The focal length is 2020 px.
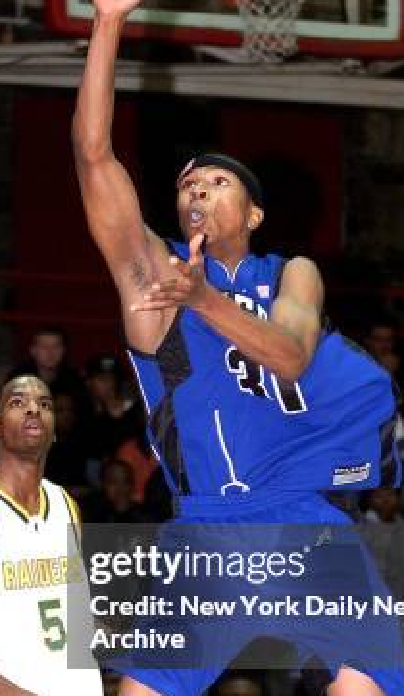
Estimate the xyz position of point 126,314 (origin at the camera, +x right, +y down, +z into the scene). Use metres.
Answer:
(-0.21, -0.09, 5.52)

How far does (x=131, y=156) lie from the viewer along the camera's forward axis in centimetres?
1700

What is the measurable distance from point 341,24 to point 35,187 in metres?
5.62

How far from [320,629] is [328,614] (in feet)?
0.16

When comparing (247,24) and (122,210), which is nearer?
(122,210)

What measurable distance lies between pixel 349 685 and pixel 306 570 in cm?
35

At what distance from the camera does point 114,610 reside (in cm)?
918

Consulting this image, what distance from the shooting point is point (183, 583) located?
563 centimetres

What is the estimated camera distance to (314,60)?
14.6 meters

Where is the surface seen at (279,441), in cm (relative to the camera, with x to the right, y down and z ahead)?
(22, 26, 570)

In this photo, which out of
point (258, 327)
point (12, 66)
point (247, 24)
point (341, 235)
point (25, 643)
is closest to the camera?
point (258, 327)

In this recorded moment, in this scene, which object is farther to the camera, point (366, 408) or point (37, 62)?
point (37, 62)

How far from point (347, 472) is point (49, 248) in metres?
11.3

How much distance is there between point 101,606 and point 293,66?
5.85m

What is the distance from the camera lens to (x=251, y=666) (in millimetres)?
10375

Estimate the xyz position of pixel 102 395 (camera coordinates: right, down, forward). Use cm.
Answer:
(-63, 30, 1291)

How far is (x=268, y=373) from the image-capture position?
18.4ft

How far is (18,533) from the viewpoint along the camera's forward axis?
21.4 feet

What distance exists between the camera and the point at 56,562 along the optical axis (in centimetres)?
656

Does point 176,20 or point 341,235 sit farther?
point 341,235

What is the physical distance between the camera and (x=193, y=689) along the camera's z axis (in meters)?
5.55

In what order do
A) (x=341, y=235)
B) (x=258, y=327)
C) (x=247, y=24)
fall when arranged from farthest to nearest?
(x=341, y=235) → (x=247, y=24) → (x=258, y=327)

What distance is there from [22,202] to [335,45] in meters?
5.58
